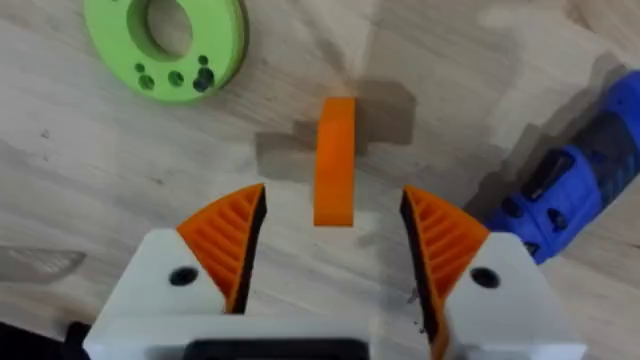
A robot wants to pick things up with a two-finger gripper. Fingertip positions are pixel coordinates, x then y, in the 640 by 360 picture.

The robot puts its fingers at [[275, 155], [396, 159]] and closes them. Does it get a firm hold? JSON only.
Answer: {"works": true}

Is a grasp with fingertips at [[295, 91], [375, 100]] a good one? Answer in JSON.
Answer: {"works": false, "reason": "misses"}

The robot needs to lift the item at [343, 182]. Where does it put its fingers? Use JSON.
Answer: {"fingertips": [[297, 164], [373, 165]]}

